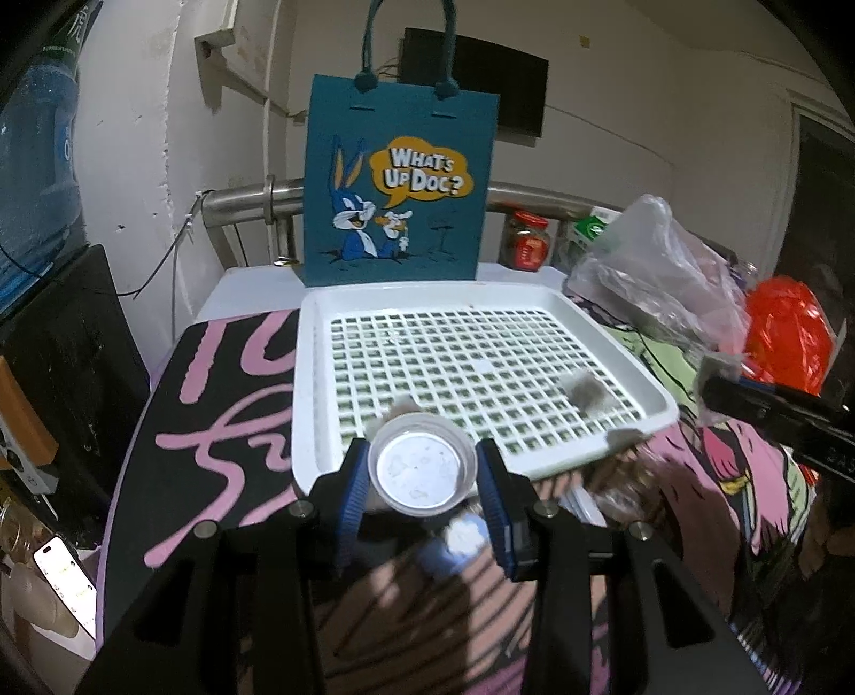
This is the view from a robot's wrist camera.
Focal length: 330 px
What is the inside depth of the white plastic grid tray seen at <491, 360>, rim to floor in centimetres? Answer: Approx. 2.6 cm.
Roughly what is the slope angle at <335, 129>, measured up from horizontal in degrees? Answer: Approx. 89 deg.
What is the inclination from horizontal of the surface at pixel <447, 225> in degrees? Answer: Approx. 84 deg.
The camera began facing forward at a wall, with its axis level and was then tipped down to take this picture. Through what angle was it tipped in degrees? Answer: Approx. 34 deg.
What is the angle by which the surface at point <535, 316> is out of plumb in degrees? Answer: Approx. 89 deg.
